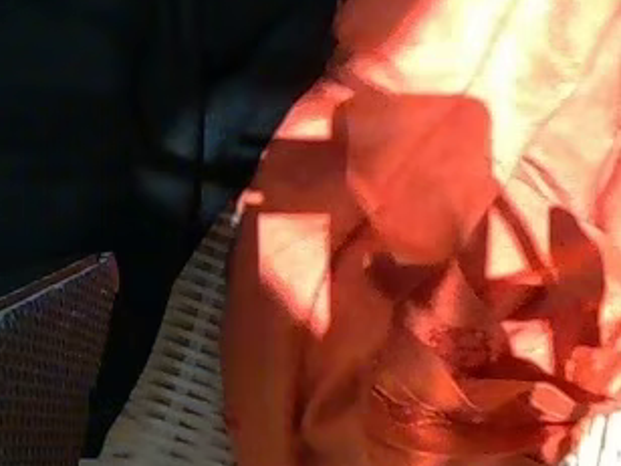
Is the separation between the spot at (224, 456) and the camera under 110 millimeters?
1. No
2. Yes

1.

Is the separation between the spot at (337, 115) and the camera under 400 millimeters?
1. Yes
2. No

1.

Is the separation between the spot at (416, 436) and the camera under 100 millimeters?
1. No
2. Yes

1.

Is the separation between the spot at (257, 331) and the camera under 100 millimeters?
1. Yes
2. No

2.

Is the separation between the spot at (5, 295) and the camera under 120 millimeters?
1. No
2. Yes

2.

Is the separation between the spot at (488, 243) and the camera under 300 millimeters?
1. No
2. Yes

2.

